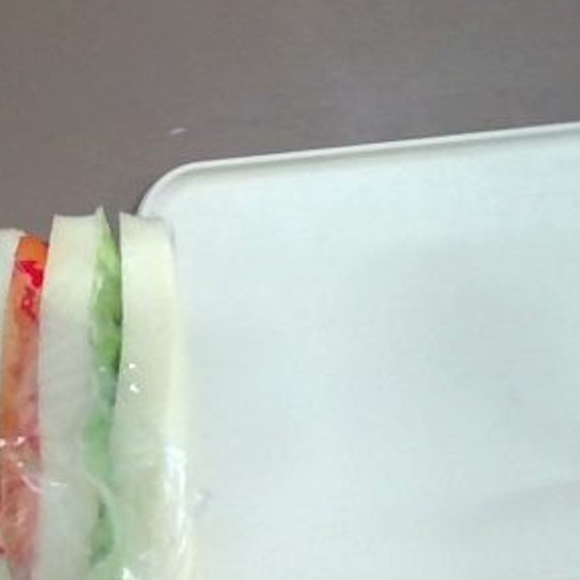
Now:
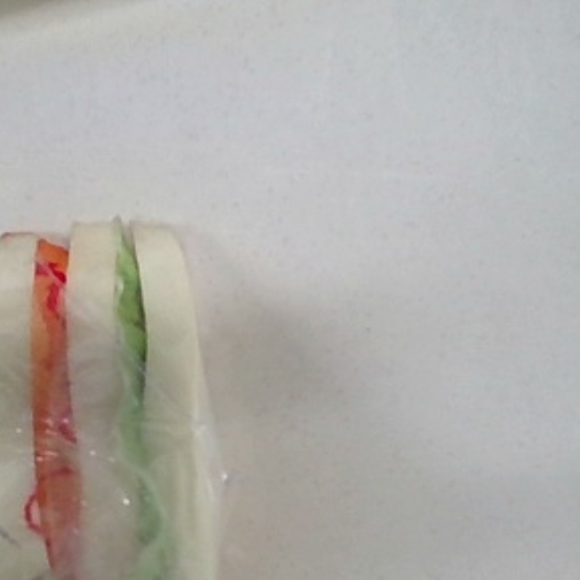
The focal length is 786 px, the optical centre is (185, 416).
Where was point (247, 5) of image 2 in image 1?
[360, 177]
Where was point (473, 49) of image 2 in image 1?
[463, 212]
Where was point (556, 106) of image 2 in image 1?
[498, 243]
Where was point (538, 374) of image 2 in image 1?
[478, 372]
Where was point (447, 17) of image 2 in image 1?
[453, 196]
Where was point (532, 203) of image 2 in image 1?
[483, 288]
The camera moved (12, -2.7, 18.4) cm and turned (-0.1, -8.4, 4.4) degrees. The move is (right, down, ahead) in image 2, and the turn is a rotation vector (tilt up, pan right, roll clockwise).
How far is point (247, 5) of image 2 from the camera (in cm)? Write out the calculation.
Same point in image 1: (360, 177)
Lens distortion: small
With the camera's turn undone = (360, 177) rotated by (0.1, 8.4, -4.4) degrees = (466, 147)
Shift in x = 466 - 247 = 219 px
Pixels from centre = 466 - 185 = 281 px
Depth = (focal length * move right - pixels from centre * move ahead) / shift = (786 * 12 - 281 * 18.4) / 219 = (9432 - 5170.4) / 219 = 4261.6 / 219 = 19.5 cm
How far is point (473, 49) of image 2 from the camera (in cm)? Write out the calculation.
Same point in image 1: (463, 212)
Lens distortion: small
With the camera's turn undone = (463, 212) rotated by (0.1, 8.4, -4.4) degrees = (583, 171)
Shift in y = 171 - 49 = 122 px
Pixels from centre = 171 - 416 = -245 px
Depth = (focal length * move down - pixels from centre * move ahead) / shift = (786 * (-2.7) - (-245) * 18.4) / 122 = (-2122.2 - (-4508)) / 122 = 2385.8 / 122 = 19.6 cm
